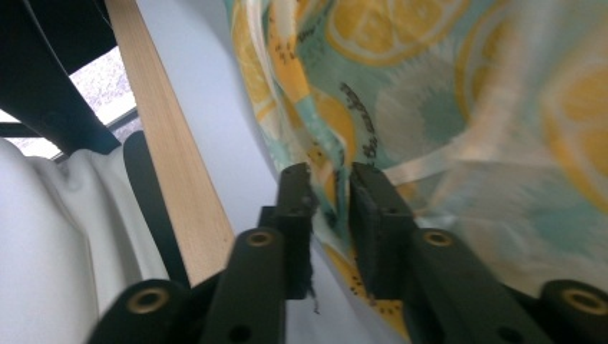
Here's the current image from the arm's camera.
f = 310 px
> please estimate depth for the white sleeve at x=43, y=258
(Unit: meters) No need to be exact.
0.18 m
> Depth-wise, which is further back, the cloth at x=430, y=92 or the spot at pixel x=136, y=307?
the cloth at x=430, y=92
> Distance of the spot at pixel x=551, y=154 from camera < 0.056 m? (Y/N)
N
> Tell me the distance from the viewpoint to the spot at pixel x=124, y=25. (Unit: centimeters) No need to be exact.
24 cm
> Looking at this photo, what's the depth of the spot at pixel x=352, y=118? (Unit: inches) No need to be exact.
6 in
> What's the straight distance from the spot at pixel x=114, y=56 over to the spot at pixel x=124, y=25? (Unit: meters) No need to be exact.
1.32 m
